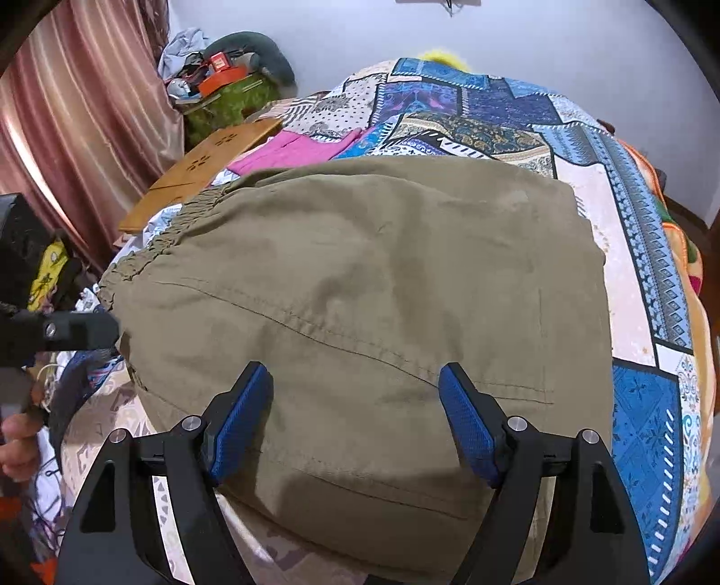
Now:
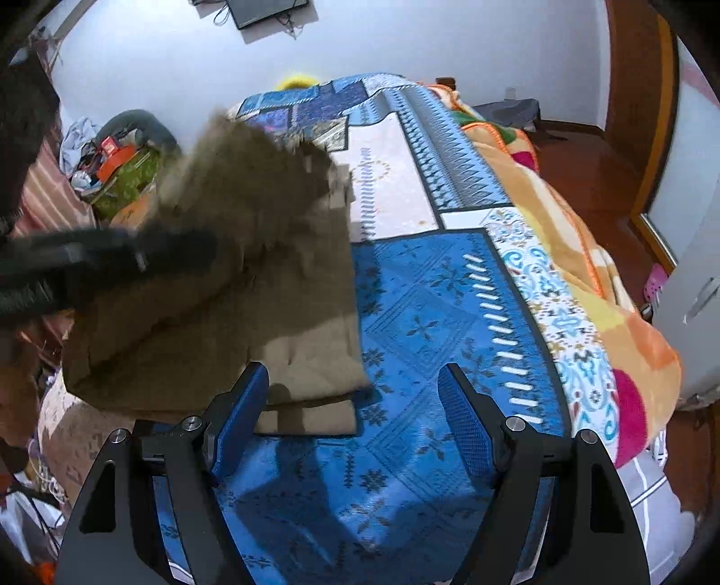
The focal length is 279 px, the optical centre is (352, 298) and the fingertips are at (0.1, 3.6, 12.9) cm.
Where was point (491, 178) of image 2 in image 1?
[685, 311]
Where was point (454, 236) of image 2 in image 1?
[663, 381]
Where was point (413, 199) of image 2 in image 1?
[635, 308]
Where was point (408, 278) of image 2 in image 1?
[634, 427]
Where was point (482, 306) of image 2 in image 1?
[664, 472]
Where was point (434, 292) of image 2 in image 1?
[645, 449]
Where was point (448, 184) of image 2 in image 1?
[658, 301]
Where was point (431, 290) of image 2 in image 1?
[644, 446]
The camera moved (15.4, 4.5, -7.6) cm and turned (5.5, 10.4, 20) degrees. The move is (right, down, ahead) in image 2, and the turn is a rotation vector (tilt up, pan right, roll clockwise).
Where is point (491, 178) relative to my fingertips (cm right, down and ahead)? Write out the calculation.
In image 1: (685, 311)
Lens distortion: too large to triangulate
Depth by eye ≈ 26.2 cm
Right of the camera ≈ 15.5 cm
Down from the camera ≈ -13.3 cm
From the fingertips = (right, down, depth) - fingertips = (15.5, -13.3, 26.2) - (0.1, 3.6, 12.9) = (15.4, -16.9, 13.3) cm
Between the fingers? no
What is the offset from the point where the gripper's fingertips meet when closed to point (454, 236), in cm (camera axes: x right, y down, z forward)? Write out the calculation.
In image 1: (663, 381)
Lens distortion: too large to triangulate
Depth by eye ≈ 22.2 cm
Right of the camera ≈ 8.7 cm
Down from the camera ≈ -5.3 cm
From the fingertips = (right, down, depth) - fingertips = (8.7, -5.3, 22.2) - (0.1, 3.6, 12.9) = (8.6, -8.9, 9.3) cm
Between the fingers? no
